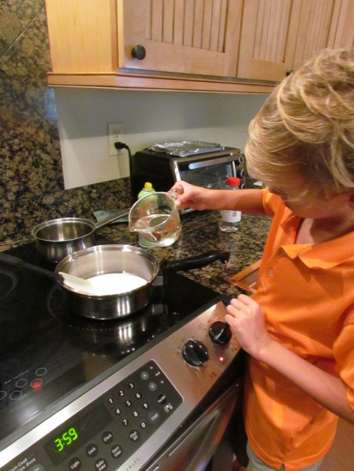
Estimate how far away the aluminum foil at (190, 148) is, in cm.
119.5
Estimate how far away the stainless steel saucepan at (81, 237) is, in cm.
89.9
